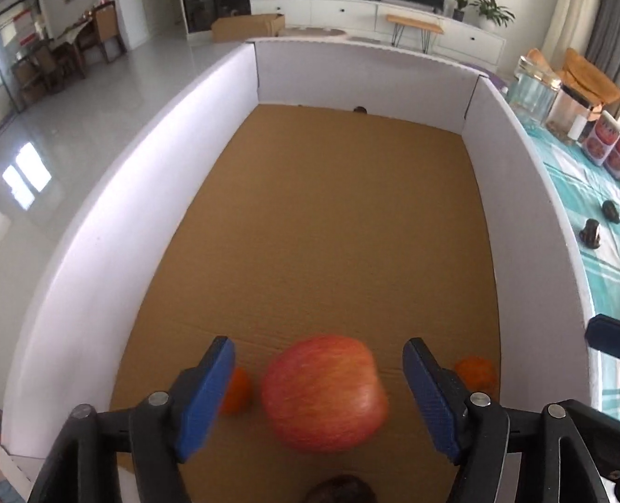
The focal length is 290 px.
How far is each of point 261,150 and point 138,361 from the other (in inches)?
9.46

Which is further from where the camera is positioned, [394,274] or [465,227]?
[465,227]

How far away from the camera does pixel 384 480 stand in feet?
0.45

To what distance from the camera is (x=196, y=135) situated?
236 millimetres

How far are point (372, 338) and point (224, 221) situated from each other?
0.16 metres

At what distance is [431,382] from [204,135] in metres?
0.27

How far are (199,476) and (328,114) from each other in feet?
1.30

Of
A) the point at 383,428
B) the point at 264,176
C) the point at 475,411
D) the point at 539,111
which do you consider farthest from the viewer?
the point at 539,111

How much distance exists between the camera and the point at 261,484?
135 millimetres

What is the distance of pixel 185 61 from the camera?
1923 millimetres

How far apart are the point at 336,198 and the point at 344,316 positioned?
0.11 m

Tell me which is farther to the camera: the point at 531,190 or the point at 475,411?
the point at 531,190

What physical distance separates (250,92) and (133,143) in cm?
20.5

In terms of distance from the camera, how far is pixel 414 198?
10.36 inches

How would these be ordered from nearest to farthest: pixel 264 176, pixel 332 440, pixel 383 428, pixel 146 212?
pixel 332 440
pixel 383 428
pixel 146 212
pixel 264 176

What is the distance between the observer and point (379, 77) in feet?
0.99

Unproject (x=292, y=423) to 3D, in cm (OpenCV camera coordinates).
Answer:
(-0.8, 7.1, 10.4)

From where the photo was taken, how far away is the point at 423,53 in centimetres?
198.7

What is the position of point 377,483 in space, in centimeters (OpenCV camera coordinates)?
(4.2, 14.8, 13.5)

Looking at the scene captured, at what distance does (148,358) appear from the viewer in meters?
0.18

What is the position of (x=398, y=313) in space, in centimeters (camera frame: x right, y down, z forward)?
(6.5, 4.5, 20.1)

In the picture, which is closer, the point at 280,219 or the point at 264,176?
the point at 280,219

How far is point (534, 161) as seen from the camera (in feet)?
0.54
